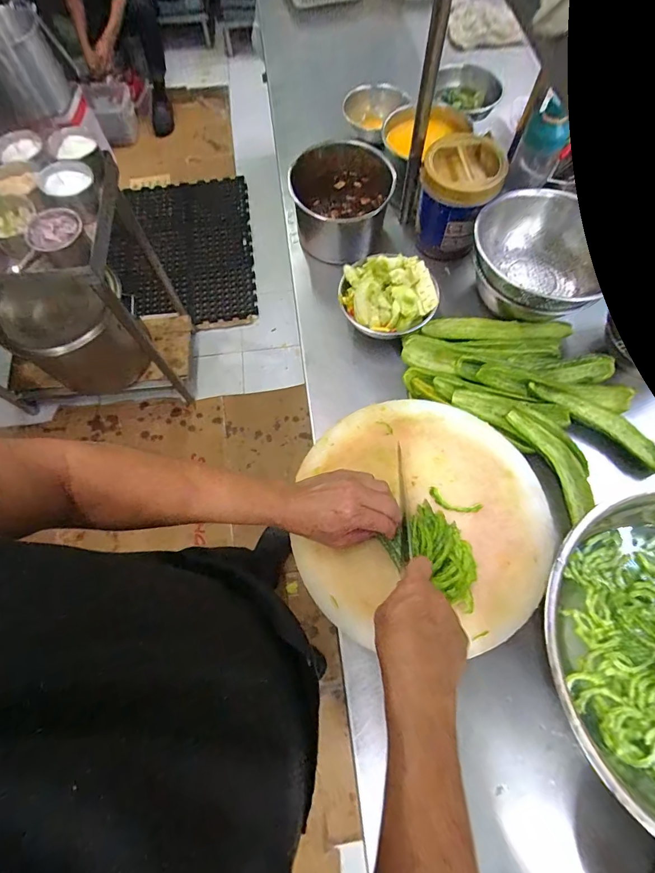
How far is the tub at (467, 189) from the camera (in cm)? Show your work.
Edges: (474, 133), (439, 260)
Actual size ≈ 24.9 cm
Size in pixels = sqrt((474 - 439)^2 + (260 - 133)^2) = 132 px
Focal length ≈ 400 px
Distance = focal length * actual size / size in pixels = 400 * 24.9 / 132 = 75.5 cm
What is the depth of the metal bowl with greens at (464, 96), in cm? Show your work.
Edges: (439, 69), (498, 101)
Actual size ≈ 15.4 cm
Size in pixels = sqrt((498 - 439)^2 + (101 - 69)^2) = 67 px
Distance = focal length * actual size / size in pixels = 400 * 15.4 / 67 = 91.9 cm
